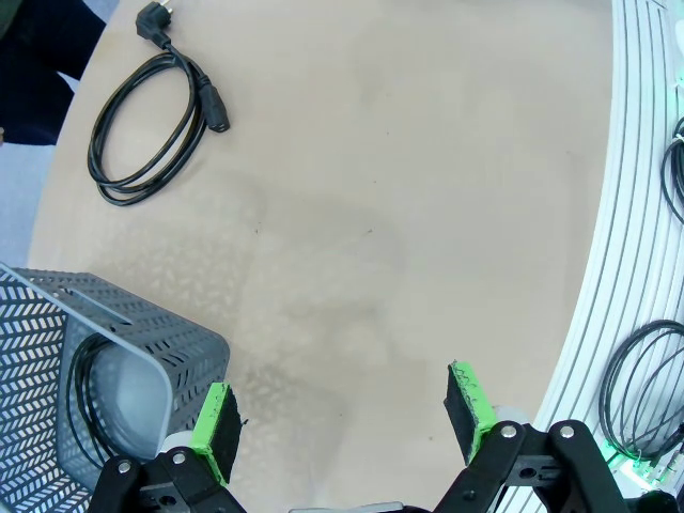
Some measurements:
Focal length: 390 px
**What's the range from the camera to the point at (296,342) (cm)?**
Approx. 34.0 centimetres

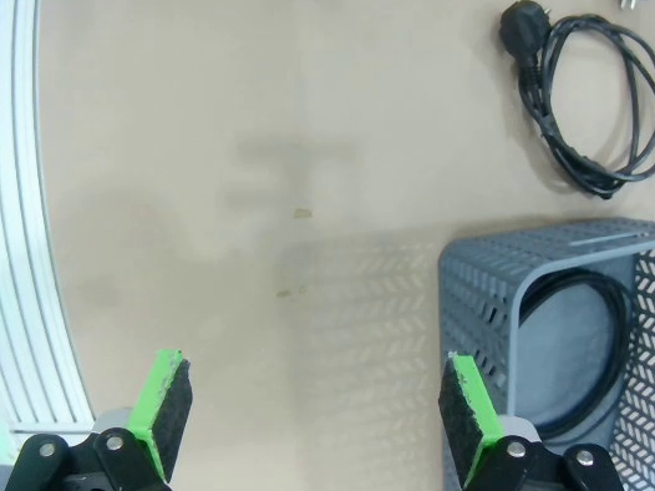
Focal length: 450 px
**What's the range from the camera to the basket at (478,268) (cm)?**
Approx. 26.6 centimetres

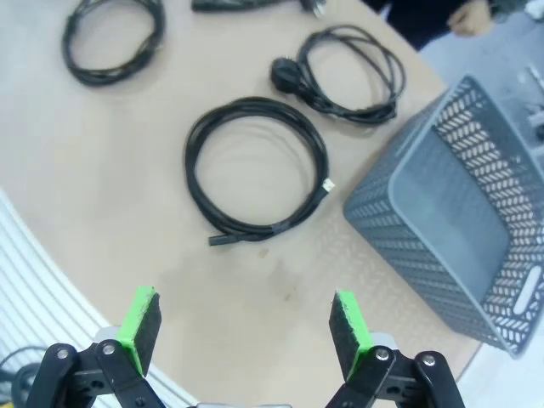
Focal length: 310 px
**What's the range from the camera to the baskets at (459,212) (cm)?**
Approx. 40.1 centimetres

